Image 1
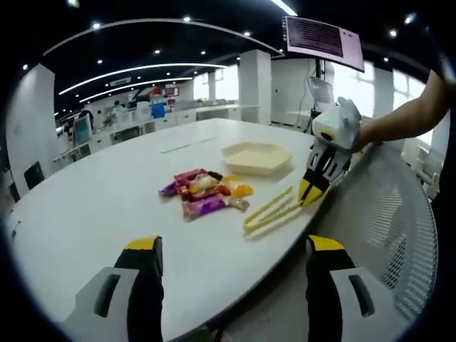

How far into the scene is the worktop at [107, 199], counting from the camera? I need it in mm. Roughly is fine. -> About 293 millimetres
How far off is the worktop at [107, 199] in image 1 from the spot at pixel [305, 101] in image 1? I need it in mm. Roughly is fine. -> About 4899 millimetres
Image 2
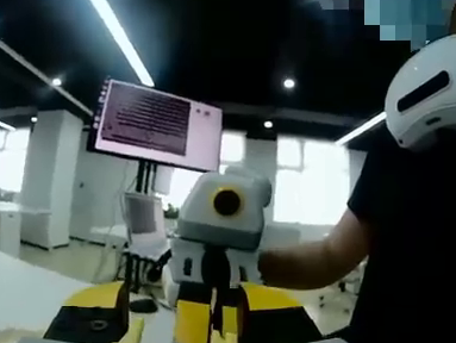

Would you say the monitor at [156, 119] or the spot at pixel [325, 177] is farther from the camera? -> The spot at pixel [325, 177]
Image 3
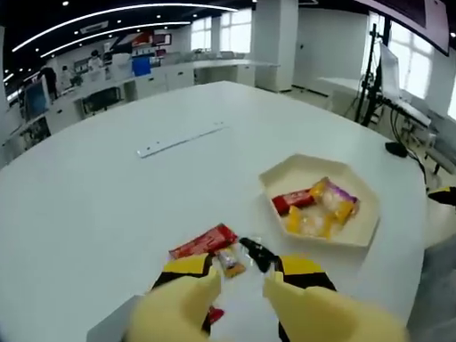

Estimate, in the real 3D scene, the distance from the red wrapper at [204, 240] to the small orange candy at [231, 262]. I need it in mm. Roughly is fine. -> About 45 millimetres
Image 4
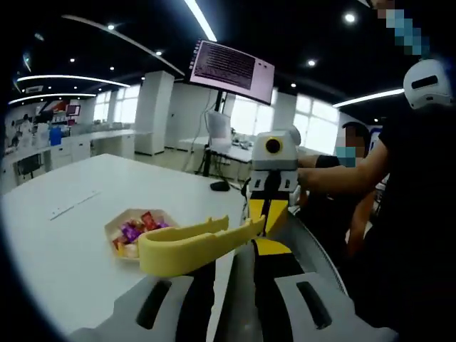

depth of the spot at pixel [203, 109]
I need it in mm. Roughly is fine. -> About 4387 millimetres
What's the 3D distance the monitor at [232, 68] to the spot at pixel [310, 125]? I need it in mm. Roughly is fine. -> About 4324 millimetres
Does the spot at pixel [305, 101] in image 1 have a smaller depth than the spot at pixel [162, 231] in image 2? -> No
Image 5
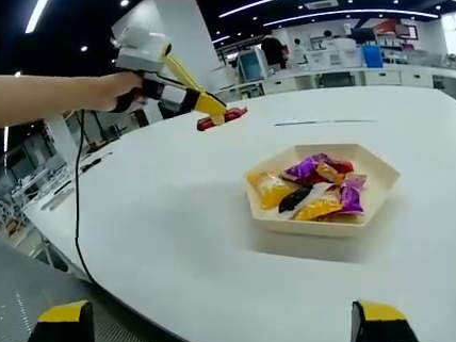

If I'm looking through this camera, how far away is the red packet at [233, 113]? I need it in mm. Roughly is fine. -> About 333 millimetres
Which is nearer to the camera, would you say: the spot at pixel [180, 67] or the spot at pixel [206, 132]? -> The spot at pixel [180, 67]
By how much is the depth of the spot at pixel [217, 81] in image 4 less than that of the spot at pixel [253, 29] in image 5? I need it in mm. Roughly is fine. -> 4353 millimetres
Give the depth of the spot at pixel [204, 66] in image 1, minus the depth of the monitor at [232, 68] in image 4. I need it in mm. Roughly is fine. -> 4138 millimetres
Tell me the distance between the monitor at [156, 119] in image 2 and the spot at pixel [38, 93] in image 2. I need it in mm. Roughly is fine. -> About 3847 millimetres
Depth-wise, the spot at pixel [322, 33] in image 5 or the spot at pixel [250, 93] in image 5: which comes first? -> The spot at pixel [250, 93] in image 5
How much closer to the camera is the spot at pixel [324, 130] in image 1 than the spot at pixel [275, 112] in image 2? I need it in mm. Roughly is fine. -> 4032 millimetres
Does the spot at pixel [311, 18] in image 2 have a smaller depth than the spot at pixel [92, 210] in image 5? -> No
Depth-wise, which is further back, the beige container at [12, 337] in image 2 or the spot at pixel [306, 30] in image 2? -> The spot at pixel [306, 30] in image 2
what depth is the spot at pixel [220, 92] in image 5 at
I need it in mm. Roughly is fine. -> About 2766 millimetres
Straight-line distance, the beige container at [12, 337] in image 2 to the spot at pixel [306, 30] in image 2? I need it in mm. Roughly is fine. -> About 3069 millimetres
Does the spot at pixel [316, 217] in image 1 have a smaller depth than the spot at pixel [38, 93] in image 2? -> Yes
